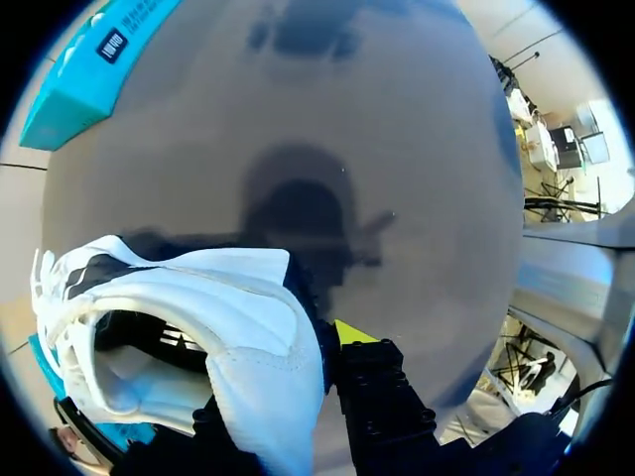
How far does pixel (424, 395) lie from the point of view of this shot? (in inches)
about 8.8 inches

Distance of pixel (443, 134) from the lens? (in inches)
about 7.3 inches

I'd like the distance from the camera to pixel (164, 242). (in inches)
about 6.9 inches

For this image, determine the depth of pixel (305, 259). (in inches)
about 7.4 inches

